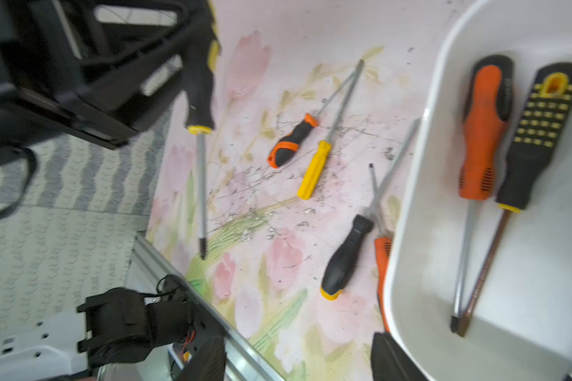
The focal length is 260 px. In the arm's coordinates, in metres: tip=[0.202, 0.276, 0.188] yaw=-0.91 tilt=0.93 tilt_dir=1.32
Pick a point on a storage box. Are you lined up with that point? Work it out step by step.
Storage box: pixel (429, 183)
Going straight down, the gripper lands at: (403, 308)
Error right in the picture ≈ 0.024 m
Error up in the picture ≈ 0.084 m
Picture right, in the arm's axes = (cos(yaw), sin(yaw)) = (cos(-0.91), sin(-0.91)) = (0.614, -0.790)
Picture up, in the arm's axes = (-sin(yaw), cos(yaw)) = (0.790, 0.614)
Move = error right × picture right + error up × picture up = 0.024 × (0.614, -0.790) + 0.084 × (0.790, 0.614) = (0.081, 0.033) m
New position = tip + move = (0.202, 0.276) + (0.081, 0.033) = (0.283, 0.309) m
Distance to move = √(0.081² + 0.033²) = 0.087 m
Lined up (within 0.02 m)? 0.087 ≥ 0.02, so no
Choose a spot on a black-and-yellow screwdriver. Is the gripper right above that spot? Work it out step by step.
Black-and-yellow screwdriver: pixel (200, 82)
Going straight down, the gripper lands at: (403, 308)
Error right in the picture ≈ -0.066 m
Error up in the picture ≈ 0.126 m
Picture right, in the arm's axes = (cos(yaw), sin(yaw)) = (cos(-0.91), sin(-0.91)) = (0.614, -0.790)
Picture up, in the arm's axes = (-sin(yaw), cos(yaw)) = (0.790, 0.614)
Move = error right × picture right + error up × picture up = -0.066 × (0.614, -0.790) + 0.126 × (0.790, 0.614) = (0.059, 0.130) m
New position = tip + move = (0.202, 0.276) + (0.059, 0.130) = (0.261, 0.406) m
Distance to move = √(0.059² + 0.130²) = 0.143 m
Lined up (within 0.02 m)? 0.143 ≥ 0.02, so no
